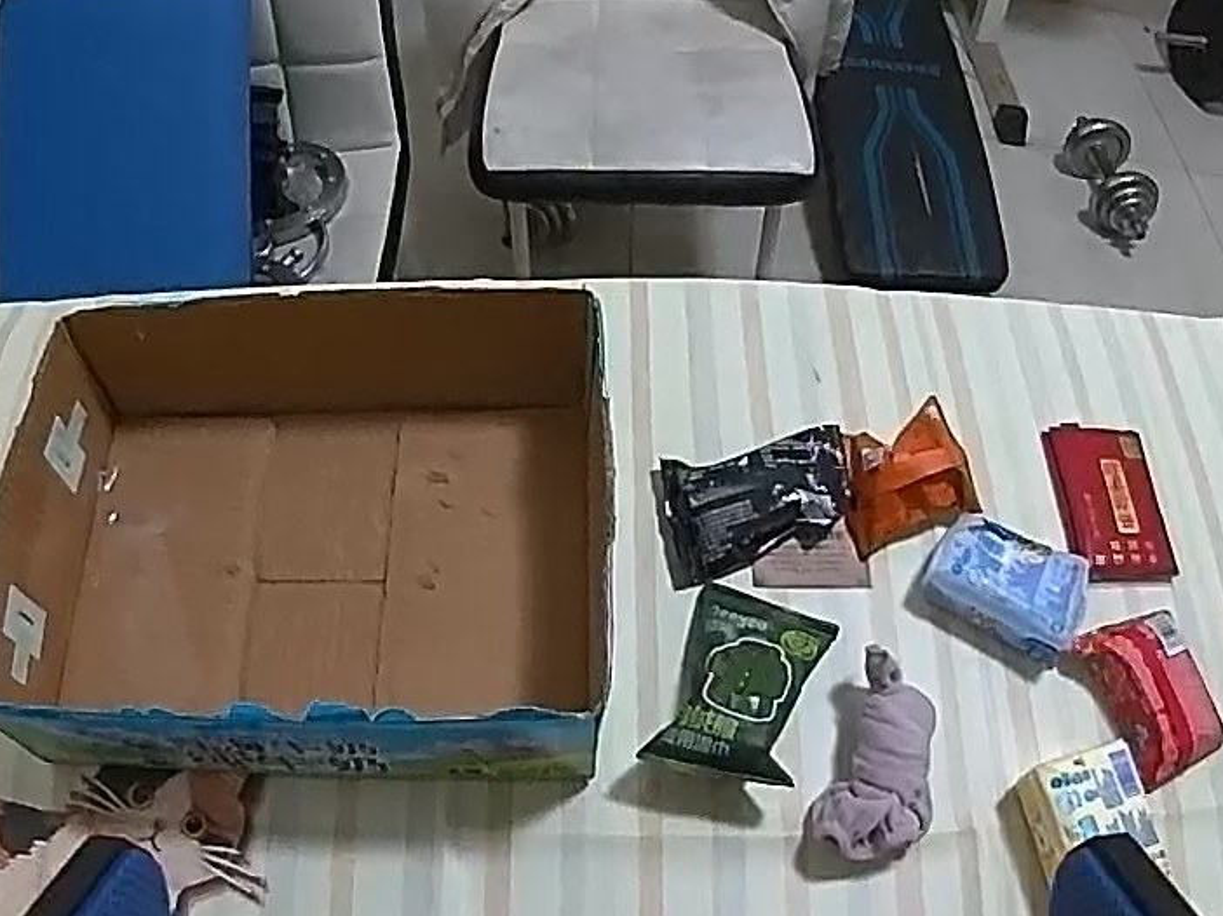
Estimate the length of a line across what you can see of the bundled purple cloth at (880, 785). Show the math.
True span: about 9.9 cm
Endpoints: (852, 863), (915, 688)
Span in the image = sqrt((915 - 852)^2 + (863 - 688)^2) = 186 px
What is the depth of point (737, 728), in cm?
53.5
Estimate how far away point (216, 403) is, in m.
0.645
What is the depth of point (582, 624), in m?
0.593
